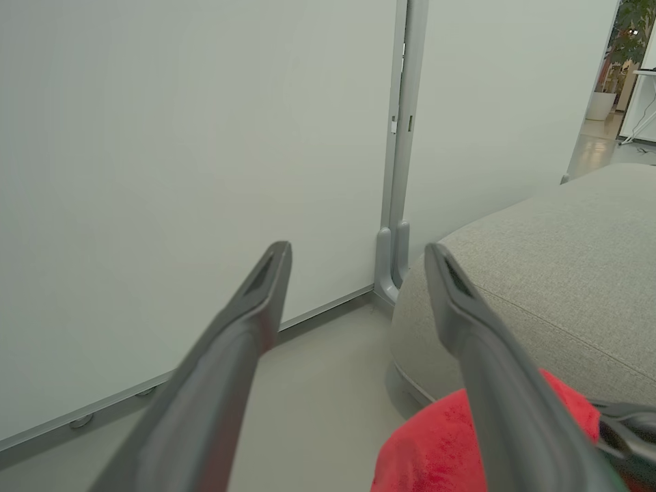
Determine whether the point at [344, 471] is located at a distance greater than 230 mm from the camera.
(A) No (B) Yes
B
The point at [590, 22] is it farther from camera than the point at [283, 110]?
(A) No (B) Yes
B
Depth reading at the point at [517, 213]?
(A) 2464 mm (B) 302 mm (C) 607 mm (D) 1223 mm
C
Distance of the point at [344, 471] relative to the point at [517, 213]?
(A) 922 mm (B) 325 mm (C) 548 mm
C
